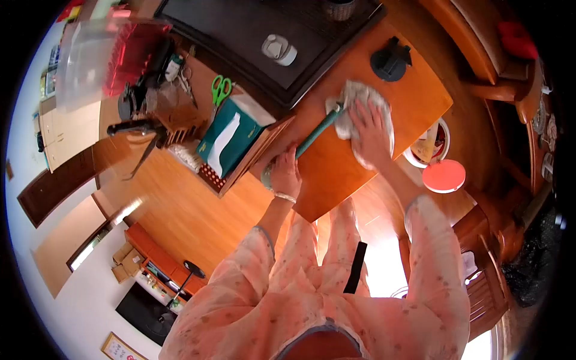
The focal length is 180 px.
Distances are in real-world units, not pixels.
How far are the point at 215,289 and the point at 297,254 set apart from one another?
1.337 ft

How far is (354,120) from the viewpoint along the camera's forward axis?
0.42m

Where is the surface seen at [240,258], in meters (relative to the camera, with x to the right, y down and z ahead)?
(-0.093, 0.150, 0.327)

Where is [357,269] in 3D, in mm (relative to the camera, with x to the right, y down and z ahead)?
(199, 253, 459)

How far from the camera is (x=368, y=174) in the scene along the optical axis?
1.701ft

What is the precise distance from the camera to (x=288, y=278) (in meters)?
0.52

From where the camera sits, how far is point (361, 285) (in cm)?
47.3

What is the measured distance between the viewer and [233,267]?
304 mm

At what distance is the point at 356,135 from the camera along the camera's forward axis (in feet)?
1.38

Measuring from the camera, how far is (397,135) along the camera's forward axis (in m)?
0.42

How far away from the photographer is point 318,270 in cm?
53.3

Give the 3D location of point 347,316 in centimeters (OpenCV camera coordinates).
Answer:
(8.2, 19.0, 19.6)

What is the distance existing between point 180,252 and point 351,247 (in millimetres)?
2670

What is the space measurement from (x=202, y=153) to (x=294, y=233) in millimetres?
502

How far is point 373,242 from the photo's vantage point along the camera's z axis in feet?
4.10
